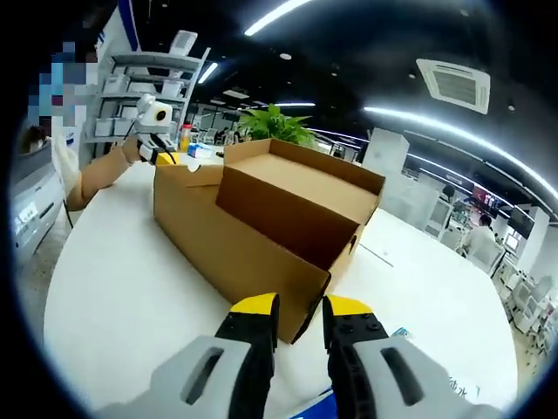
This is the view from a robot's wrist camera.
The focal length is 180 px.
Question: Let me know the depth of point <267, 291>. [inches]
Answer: 5.5 inches.

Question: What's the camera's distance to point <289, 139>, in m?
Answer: 0.778 metres.

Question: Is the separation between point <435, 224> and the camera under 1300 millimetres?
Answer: No.

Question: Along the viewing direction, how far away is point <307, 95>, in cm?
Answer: 407.6 centimetres.

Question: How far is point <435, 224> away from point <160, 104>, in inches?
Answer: 102.5 inches.

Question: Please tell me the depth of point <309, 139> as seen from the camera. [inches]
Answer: 32.0 inches.

